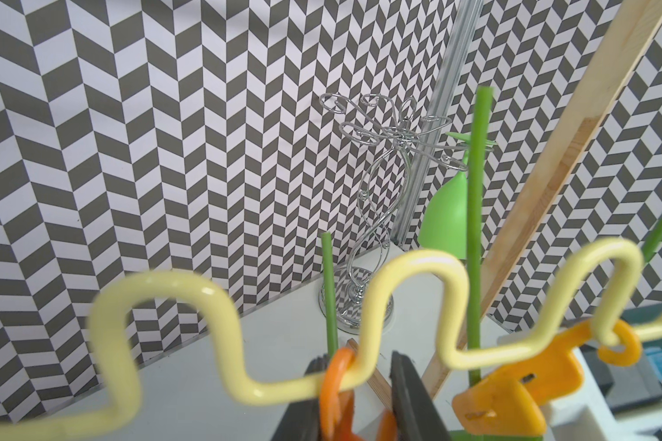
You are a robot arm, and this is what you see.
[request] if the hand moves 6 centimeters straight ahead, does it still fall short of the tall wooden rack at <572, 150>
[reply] Yes
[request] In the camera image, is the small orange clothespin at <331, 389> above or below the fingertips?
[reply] The small orange clothespin at <331, 389> appears below the fingertips in the camera image.
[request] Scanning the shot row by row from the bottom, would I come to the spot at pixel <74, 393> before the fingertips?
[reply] Yes.
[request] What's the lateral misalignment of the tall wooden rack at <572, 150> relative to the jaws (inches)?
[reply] Should be 6.5 inches to the right.
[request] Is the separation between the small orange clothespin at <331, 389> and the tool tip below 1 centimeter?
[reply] No
